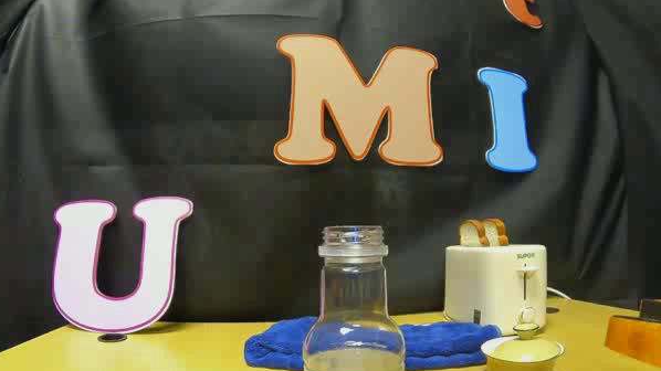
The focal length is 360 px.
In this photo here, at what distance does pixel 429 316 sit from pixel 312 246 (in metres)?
0.28

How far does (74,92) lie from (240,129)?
0.43 metres

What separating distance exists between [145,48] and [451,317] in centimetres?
91.8

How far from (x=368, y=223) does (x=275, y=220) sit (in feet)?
0.59

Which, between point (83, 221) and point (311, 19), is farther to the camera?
point (311, 19)

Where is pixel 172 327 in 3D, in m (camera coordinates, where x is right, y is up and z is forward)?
(-0.305, -0.292, 0.572)

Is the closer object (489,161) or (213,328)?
(213,328)

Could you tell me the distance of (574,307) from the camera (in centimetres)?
59.3

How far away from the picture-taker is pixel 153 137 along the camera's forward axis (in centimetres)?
64.5

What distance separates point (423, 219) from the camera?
69.9 centimetres

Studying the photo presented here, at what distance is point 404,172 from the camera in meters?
0.70

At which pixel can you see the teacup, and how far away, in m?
(523, 360), 0.267 m

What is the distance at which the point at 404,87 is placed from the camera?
0.72m

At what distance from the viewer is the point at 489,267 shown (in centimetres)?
47.3

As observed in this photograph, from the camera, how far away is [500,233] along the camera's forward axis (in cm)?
56.0

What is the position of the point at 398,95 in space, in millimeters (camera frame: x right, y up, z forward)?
(139, 219, 717)

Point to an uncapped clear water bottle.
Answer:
(355, 368)

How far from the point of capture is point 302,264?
651 mm
